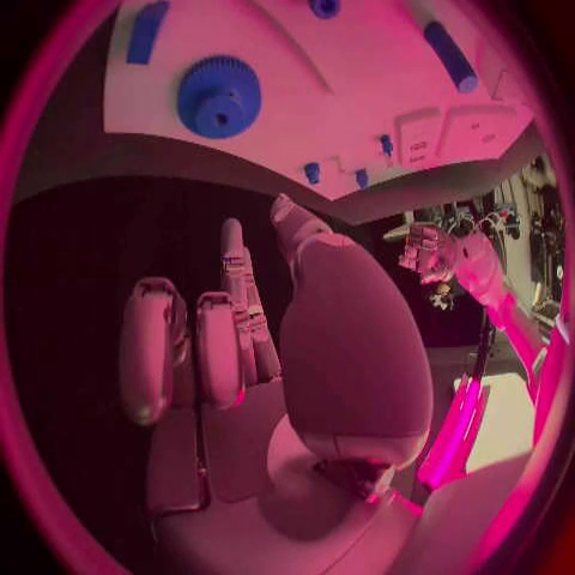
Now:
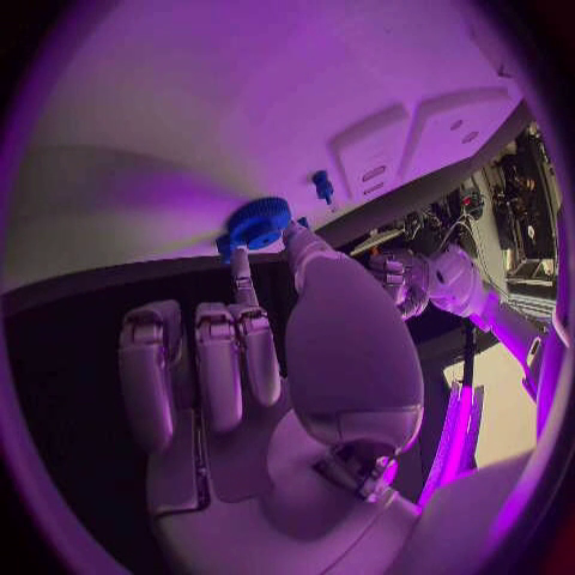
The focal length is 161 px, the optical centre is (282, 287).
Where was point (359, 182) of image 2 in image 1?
[408, 150]
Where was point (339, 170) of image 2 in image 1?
[398, 138]
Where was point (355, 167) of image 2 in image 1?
[408, 138]
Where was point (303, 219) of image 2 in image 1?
[364, 170]
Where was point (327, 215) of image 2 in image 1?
[383, 171]
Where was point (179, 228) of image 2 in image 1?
[295, 141]
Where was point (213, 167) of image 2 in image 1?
[338, 110]
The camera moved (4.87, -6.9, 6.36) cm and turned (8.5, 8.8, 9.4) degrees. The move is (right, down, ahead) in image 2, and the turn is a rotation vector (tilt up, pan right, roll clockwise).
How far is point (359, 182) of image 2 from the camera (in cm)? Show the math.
Match in image 1: (408, 150)
Lens distortion: too large to triangulate
Depth by eye ≈ 13.1 cm
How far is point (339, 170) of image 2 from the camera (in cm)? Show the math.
Match in image 1: (398, 138)
Lens distortion: too large to triangulate
Depth by eye ≈ 11.5 cm
